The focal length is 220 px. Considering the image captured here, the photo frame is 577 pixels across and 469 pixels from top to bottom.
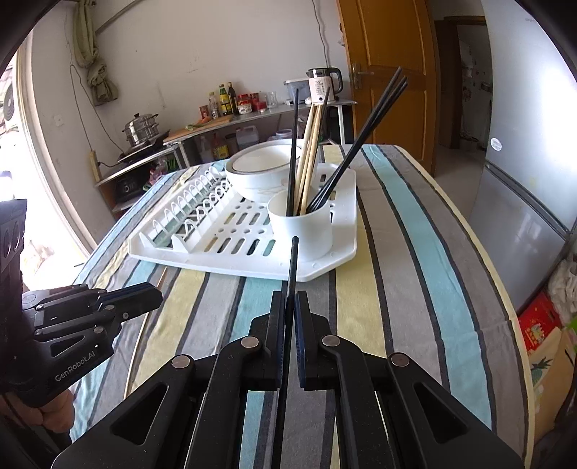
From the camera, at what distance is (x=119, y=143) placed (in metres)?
1.358

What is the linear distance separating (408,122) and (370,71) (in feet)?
1.634

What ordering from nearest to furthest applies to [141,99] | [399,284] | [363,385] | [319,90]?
[363,385]
[399,284]
[319,90]
[141,99]

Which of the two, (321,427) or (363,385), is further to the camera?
(321,427)

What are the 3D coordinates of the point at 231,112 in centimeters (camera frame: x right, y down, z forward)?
(-40.8, -95.9, 139.7)

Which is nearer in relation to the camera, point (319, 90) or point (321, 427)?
point (321, 427)

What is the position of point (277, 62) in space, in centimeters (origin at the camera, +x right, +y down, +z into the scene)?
(-7.2, -132.7, 123.9)

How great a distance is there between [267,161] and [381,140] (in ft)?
4.560

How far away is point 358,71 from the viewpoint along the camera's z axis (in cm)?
104.8

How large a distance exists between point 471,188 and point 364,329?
7.378ft

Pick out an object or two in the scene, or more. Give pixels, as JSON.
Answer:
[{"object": "black chopstick", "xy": [291, 266]}]

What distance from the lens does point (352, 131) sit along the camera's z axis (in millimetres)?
1361

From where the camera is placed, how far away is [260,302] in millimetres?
229

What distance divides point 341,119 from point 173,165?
43.24 inches

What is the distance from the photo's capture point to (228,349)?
0.072 metres

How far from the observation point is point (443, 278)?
206mm

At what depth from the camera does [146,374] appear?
17.1 cm

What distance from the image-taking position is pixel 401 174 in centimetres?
39.0
